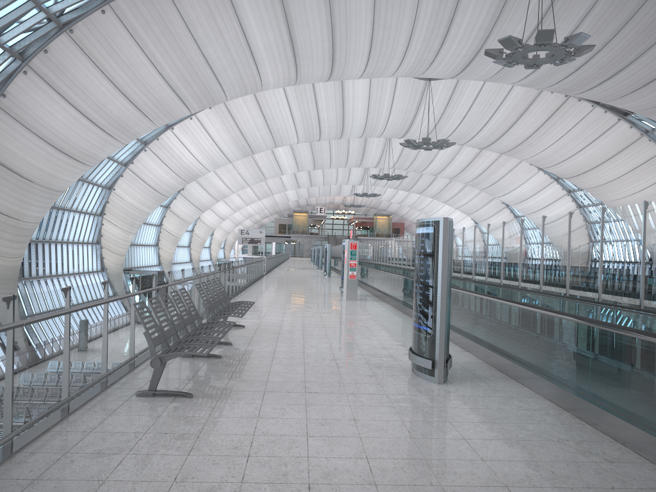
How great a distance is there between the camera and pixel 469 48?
95.3 feet

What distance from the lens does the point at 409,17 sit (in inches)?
1045

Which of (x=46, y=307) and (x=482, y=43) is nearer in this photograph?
(x=46, y=307)

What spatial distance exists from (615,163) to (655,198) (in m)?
4.81

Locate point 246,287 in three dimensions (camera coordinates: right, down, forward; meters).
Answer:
(-3.03, 1.54, 21.21)

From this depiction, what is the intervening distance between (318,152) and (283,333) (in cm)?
5449

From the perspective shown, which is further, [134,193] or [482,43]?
[134,193]

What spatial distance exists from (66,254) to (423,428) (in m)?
39.2

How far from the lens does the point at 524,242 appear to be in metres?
10.7

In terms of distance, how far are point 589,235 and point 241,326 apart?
19.9ft

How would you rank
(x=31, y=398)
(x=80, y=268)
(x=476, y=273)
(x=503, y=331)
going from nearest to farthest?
(x=31, y=398) < (x=503, y=331) < (x=476, y=273) < (x=80, y=268)

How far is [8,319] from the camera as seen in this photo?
12.9 ft

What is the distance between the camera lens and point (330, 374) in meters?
6.71

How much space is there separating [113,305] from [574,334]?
188 inches

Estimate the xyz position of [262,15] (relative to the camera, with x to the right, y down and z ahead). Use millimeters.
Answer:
(-2901, -10274, 25343)

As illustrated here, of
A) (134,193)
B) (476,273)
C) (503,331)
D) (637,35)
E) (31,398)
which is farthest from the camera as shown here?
(134,193)

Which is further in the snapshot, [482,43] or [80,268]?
[80,268]

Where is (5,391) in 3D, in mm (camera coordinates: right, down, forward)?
(-2225, 1001, 3919)

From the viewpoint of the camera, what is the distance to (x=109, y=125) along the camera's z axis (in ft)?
93.3

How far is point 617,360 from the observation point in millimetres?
4792

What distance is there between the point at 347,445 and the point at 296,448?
39 cm

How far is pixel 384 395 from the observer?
580 cm

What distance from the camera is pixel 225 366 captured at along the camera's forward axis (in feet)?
22.7
